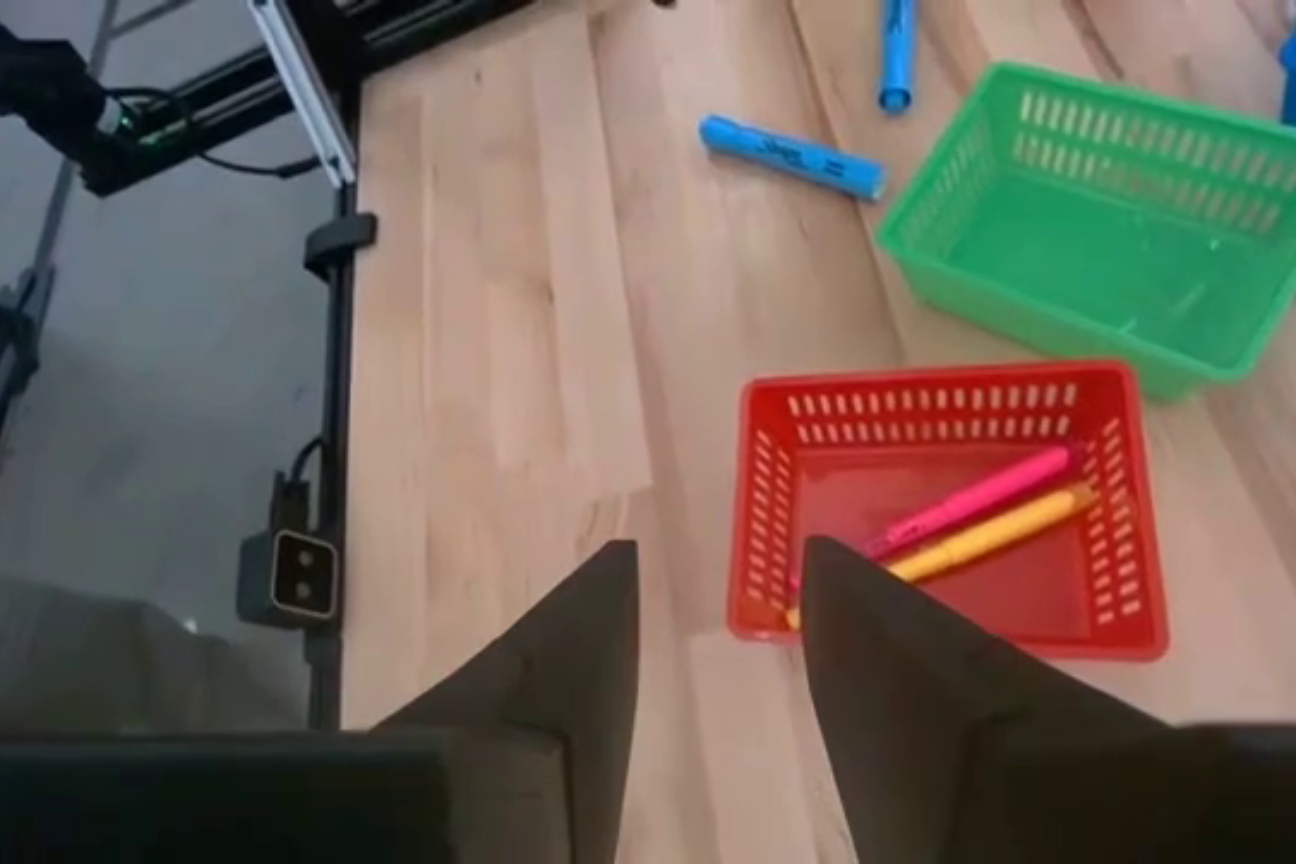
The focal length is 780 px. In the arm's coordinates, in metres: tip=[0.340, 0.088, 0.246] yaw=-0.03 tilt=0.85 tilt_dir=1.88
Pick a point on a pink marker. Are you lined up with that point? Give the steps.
Pink marker: at (1050, 464)
Where the gripper would land if lowered vertically: (893, 716)
Offset right in the picture ≈ 0.077 m
Offset up in the picture ≈ 0.095 m
Picture right, in the arm's axes = (cos(yaw), sin(yaw)) = (cos(-0.03), sin(-0.03)) = (1.000, -0.030)
Picture up, in the arm's axes = (-sin(yaw), cos(yaw)) = (0.030, 1.000)
Move = offset right · picture right + offset up · picture up = 0.077 · (1.000, -0.030) + 0.095 · (0.030, 1.000) = (0.080, 0.093) m
Target = tip + move = (0.340, 0.088) + (0.080, 0.093) = (0.420, 0.181) m
Distance to move = √(0.080² + 0.093²) = 0.123 m
Lined up (within 0.02 m)? 0.123 ≥ 0.02, so no
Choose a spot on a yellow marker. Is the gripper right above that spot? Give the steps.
Yellow marker: at (1045, 512)
Where the gripper would land if lowered vertically: (893, 716)
Offset right in the picture ≈ 0.072 m
Offset up in the picture ≈ 0.075 m
Picture right, in the arm's axes = (cos(yaw), sin(yaw)) = (cos(-0.03), sin(-0.03)) = (1.000, -0.030)
Picture up, in the arm's axes = (-sin(yaw), cos(yaw)) = (0.030, 1.000)
Move = offset right · picture right + offset up · picture up = 0.072 · (1.000, -0.030) + 0.075 · (0.030, 1.000) = (0.074, 0.073) m
Target = tip + move = (0.340, 0.088) + (0.074, 0.073) = (0.414, 0.161) m
Distance to move = √(0.074² + 0.073²) = 0.104 m
Lined up (within 0.02 m)? 0.104 ≥ 0.02, so no
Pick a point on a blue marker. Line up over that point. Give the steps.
Blue marker: at (826, 166)
Where the gripper would land if lowered vertically: (893, 716)
Offset right in the picture ≈ 0.002 m
Offset up in the picture ≈ 0.282 m
Picture right, in the arm's axes = (cos(yaw), sin(yaw)) = (cos(-0.03), sin(-0.03)) = (1.000, -0.030)
Picture up, in the arm's axes = (-sin(yaw), cos(yaw)) = (0.030, 1.000)
Move = offset right · picture right + offset up · picture up = 0.002 · (1.000, -0.030) + 0.282 · (0.030, 1.000) = (0.010, 0.282) m
Target = tip + move = (0.340, 0.088) + (0.010, 0.282) = (0.350, 0.370) m
Distance to move = √(0.010² + 0.282²) = 0.282 m
Already lined up (within 0.02 m)? 0.282 ≥ 0.02, so no
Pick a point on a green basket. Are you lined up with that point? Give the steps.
Green basket: at (1114, 219)
Where the gripper would land if lowered vertically: (893, 716)
Offset right in the picture ≈ 0.132 m
Offset up in the picture ≈ 0.222 m
Picture right, in the arm's axes = (cos(yaw), sin(yaw)) = (cos(-0.03), sin(-0.03)) = (1.000, -0.030)
Picture up, in the arm's axes = (-sin(yaw), cos(yaw)) = (0.030, 1.000)
Move = offset right · picture right + offset up · picture up = 0.132 · (1.000, -0.030) + 0.222 · (0.030, 1.000) = (0.139, 0.218) m
Target = tip + move = (0.340, 0.088) + (0.139, 0.218) = (0.479, 0.306) m
Distance to move = √(0.139² + 0.218²) = 0.259 m
Lined up (within 0.02 m)? 0.259 ≥ 0.02, so no
